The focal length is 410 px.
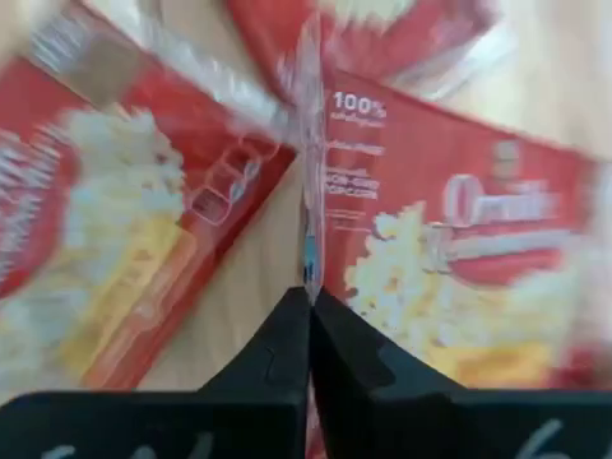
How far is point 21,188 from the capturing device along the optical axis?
15.0cm

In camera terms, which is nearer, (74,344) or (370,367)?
(370,367)

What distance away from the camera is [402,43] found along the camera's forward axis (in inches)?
7.56

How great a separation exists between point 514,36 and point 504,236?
0.101 meters

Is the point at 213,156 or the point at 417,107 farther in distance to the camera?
the point at 417,107

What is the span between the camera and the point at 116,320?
15.4cm

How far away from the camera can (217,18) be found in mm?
178

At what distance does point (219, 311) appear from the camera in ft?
0.543

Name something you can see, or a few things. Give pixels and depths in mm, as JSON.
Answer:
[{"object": "held popcorn bag", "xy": [307, 152], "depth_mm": 173}]

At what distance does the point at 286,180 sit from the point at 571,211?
13.8 cm

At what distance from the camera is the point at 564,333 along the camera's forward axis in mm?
199

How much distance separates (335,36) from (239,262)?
0.349 feet

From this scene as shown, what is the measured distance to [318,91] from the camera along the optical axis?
0.175 m

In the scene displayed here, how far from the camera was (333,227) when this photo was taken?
0.558 feet

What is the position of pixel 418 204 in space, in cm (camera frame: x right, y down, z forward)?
(4.8, -1.1, 18.3)

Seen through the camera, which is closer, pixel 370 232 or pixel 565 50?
pixel 370 232

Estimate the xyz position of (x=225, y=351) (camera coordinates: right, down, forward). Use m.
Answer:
(-0.033, 0.049, 0.164)
